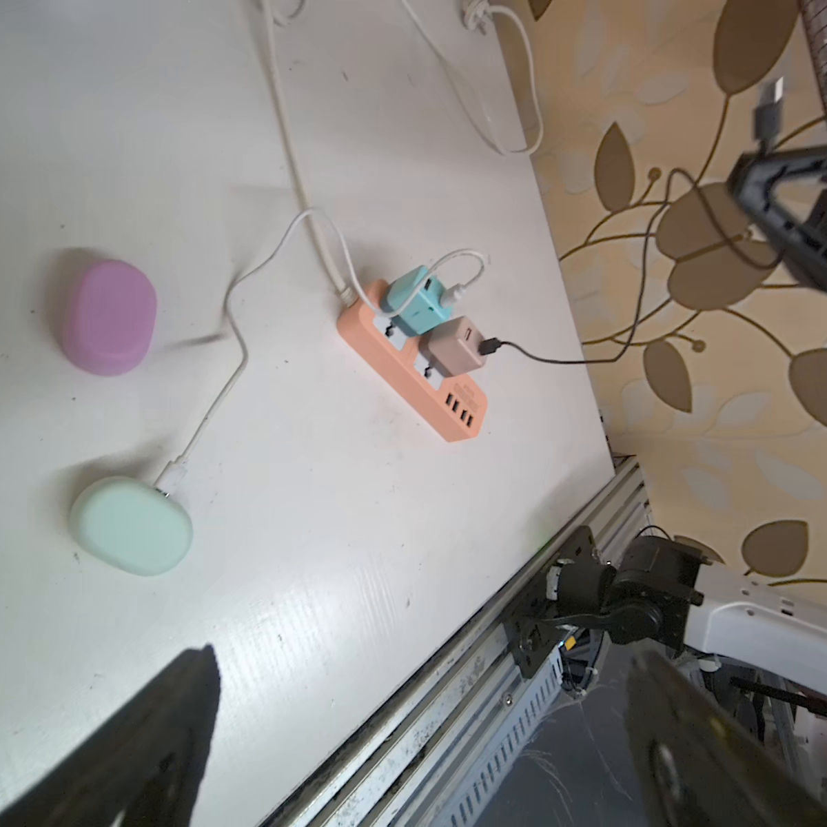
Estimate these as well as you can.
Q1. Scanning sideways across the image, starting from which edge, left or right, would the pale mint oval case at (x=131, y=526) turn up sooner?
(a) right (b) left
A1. b

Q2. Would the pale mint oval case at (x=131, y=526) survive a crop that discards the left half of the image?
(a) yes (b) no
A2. b

